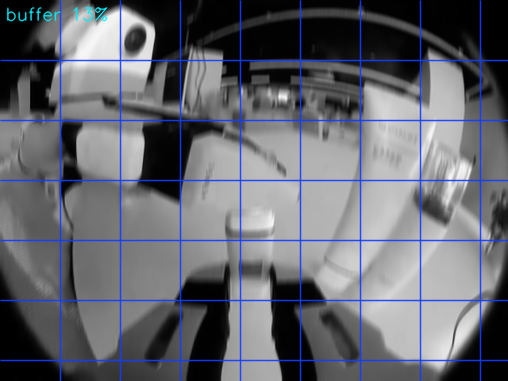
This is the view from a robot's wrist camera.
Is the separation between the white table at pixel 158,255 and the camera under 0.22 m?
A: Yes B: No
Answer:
A
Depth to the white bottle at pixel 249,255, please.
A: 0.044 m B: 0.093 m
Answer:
B
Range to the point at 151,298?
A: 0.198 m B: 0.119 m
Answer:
B
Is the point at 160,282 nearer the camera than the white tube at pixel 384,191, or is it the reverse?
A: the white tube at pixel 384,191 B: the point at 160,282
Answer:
A
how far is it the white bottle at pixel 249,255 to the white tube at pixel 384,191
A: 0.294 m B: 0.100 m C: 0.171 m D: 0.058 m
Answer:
B
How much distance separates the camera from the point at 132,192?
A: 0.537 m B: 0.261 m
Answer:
B
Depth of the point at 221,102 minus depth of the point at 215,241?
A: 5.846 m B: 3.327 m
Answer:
B
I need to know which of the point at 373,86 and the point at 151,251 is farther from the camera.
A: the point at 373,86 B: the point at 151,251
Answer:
B
